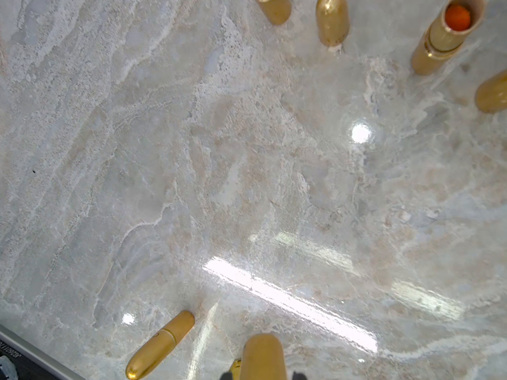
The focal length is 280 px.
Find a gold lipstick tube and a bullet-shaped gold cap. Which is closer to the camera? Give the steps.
Gold lipstick tube: pixel (160, 345), depth ≈ 22.2 cm
Bullet-shaped gold cap: pixel (330, 5), depth ≈ 15.2 cm
Compare the depths: 15.2 < 22.2
Closer to the camera: bullet-shaped gold cap
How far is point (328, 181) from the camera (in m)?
0.21
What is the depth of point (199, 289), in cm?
25.7
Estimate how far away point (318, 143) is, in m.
0.20
